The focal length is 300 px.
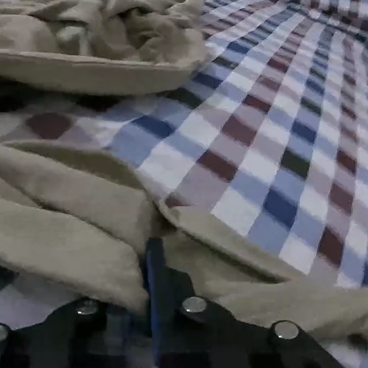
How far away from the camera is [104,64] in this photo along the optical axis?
0.17 m

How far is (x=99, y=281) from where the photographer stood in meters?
0.09

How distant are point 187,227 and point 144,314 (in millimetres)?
56

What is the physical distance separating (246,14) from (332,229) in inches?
16.08

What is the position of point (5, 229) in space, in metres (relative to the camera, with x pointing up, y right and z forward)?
(-0.019, -0.069, 0.100)

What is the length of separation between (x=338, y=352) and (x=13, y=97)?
26.0cm

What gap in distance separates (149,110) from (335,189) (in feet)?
0.52

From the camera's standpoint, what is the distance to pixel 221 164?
195 mm

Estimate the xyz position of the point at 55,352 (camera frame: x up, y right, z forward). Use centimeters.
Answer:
(-4.2, -2.9, 5.9)

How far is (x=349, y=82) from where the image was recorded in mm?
362

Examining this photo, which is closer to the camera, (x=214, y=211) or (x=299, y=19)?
(x=214, y=211)

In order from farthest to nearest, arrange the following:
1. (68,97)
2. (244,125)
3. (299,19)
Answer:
1. (299,19)
2. (244,125)
3. (68,97)

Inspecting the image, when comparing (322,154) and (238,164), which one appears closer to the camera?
(238,164)

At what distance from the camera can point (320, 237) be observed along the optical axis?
0.602ft

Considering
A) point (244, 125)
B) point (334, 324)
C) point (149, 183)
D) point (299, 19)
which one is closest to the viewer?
point (334, 324)

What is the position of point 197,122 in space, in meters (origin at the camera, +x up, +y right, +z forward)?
(0.044, 0.011, 0.215)

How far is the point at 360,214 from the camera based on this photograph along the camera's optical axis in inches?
8.27

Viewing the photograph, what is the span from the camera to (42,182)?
0.406 feet

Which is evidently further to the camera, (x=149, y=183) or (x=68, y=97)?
(x=68, y=97)

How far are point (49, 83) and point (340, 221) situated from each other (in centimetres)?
22.3

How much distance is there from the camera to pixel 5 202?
0.352 ft

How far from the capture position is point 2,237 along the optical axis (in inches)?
3.82

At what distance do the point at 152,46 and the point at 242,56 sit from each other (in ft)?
0.40
